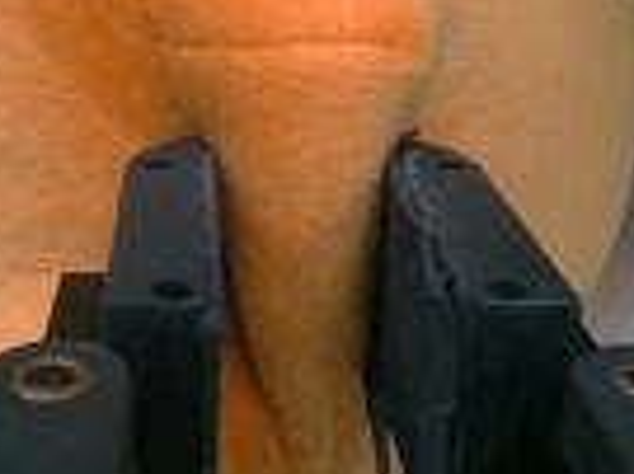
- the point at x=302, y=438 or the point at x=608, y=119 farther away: point at x=608, y=119
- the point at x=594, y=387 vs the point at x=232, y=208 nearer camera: point at x=594, y=387
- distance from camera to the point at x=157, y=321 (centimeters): 8
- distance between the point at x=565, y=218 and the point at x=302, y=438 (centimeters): 5
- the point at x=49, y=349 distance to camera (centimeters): 7
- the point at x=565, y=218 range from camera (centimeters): 13
